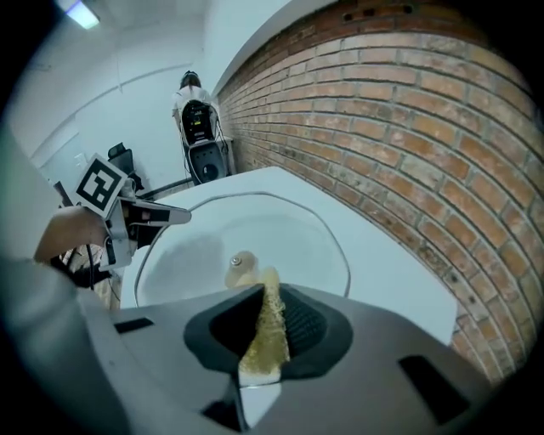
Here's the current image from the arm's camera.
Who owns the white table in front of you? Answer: I can't tell from the photo who owns the white table.
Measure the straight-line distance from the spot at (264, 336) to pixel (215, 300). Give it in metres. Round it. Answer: 0.05m
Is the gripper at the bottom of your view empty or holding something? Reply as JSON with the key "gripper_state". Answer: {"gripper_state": "holding something"}
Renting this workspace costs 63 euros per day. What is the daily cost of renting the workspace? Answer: 63 euros per day
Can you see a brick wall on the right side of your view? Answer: Yes, there is a brick wall on the right.
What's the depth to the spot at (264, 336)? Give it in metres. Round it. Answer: 0.08m
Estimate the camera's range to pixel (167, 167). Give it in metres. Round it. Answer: 1.78m
